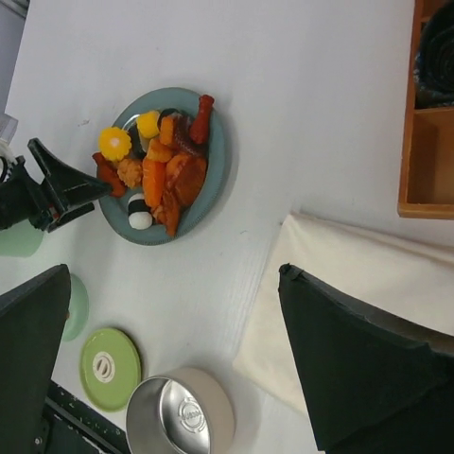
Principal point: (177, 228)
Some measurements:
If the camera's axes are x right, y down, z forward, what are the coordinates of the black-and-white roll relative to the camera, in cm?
(-5.2, -2.0, 49.4)
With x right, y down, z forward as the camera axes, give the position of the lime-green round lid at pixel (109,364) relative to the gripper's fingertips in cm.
(-9.6, 17.8, 37.5)
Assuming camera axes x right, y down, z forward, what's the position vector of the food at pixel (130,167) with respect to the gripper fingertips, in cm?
(-6.3, -10.0, 35.9)
